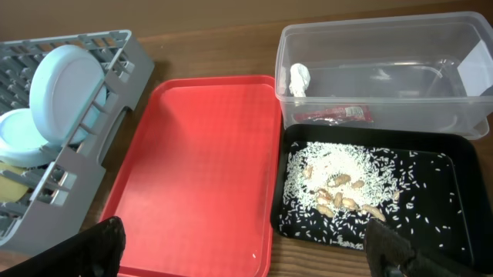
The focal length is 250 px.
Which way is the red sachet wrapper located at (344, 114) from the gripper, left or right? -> Right
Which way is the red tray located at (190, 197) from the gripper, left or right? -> Left
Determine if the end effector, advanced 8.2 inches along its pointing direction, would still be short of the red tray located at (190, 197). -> Yes
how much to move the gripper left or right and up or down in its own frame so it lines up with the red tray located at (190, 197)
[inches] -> Left: 3.7 inches, then down: 8.0 inches
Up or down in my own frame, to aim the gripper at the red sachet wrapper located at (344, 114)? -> Down
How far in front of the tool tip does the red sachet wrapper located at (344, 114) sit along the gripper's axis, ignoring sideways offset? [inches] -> 11.4 inches
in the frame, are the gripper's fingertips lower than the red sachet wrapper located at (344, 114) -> Yes
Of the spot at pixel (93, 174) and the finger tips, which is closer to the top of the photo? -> The spot at pixel (93, 174)
